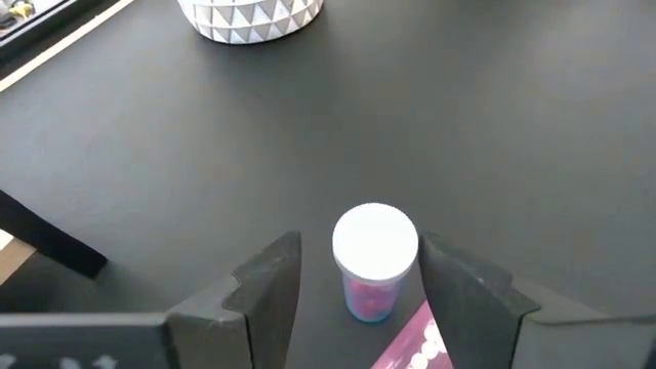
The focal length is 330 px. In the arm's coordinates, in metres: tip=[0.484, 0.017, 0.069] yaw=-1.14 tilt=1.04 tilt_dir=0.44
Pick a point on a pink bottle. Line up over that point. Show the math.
Pink bottle: at (412, 346)
Going straight down, the gripper lands at: (361, 245)
Offset right in the picture ≈ 0.022 m
Offset up in the picture ≈ -0.019 m
Picture right, in the arm's axes = (cos(yaw), sin(yaw)) = (cos(-1.14), sin(-1.14)) = (0.418, -0.909)
Picture up, in the arm's axes = (-sin(yaw), cos(yaw)) = (0.909, 0.418)
Move = offset right × picture right + offset up × picture up = 0.022 × (0.418, -0.909) + (-0.019) × (0.909, 0.418) = (-0.008, -0.028) m
New position = tip + move = (0.484, 0.017) + (-0.008, -0.028) = (0.476, -0.011) m
Length of the move = √((-0.008)² + (-0.028)²) = 0.029 m
Lined up before the move (within 0.02 m)? 0.029 ≥ 0.02, so no
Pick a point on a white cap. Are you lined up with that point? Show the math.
White cap: at (376, 250)
Going straight down, the gripper lands at: (361, 245)
Offset right in the picture ≈ 0.004 m
Offset up in the picture ≈ -0.005 m
Picture right, in the arm's axes = (cos(yaw), sin(yaw)) = (cos(-1.14), sin(-1.14)) = (0.418, -0.909)
Picture up, in the arm's axes = (-sin(yaw), cos(yaw)) = (0.909, 0.418)
Move = offset right × picture right + offset up × picture up = 0.004 × (0.418, -0.909) + (-0.005) × (0.909, 0.418) = (-0.003, -0.006) m
New position = tip + move = (0.484, 0.017) + (-0.003, -0.006) = (0.481, 0.011) m
Length of the move = √((-0.003)² + (-0.006)²) = 0.007 m
Lined up (within 0.02 m)? 0.007 < 0.02, so yes
